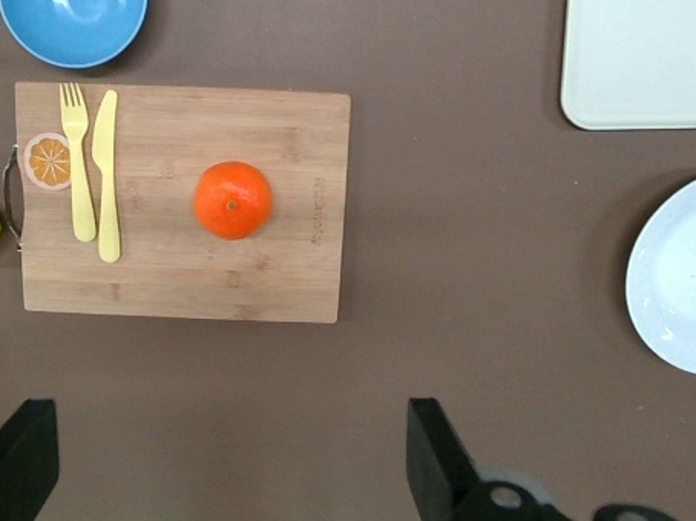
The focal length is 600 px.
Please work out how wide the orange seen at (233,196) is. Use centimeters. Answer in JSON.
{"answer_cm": 7.3}
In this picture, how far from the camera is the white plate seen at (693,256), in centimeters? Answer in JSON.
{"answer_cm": 62.0}
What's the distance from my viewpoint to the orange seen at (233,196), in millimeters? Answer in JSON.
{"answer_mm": 542}
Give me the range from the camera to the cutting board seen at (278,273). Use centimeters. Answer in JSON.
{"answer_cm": 61.5}
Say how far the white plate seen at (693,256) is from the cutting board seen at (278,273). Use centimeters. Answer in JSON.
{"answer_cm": 43.8}
